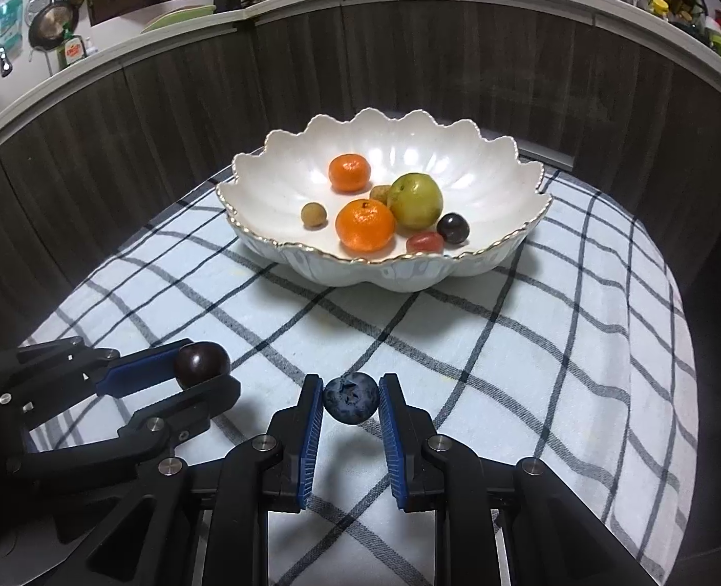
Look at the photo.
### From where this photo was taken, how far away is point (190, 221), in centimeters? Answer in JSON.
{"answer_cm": 32.5}

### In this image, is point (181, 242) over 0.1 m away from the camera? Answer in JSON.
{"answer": true}

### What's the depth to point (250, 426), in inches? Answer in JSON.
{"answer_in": 6.5}

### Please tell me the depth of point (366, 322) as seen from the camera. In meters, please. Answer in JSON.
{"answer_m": 0.215}

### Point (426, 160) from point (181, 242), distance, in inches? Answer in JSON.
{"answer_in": 11.5}

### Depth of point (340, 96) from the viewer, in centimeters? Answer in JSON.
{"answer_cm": 76.5}

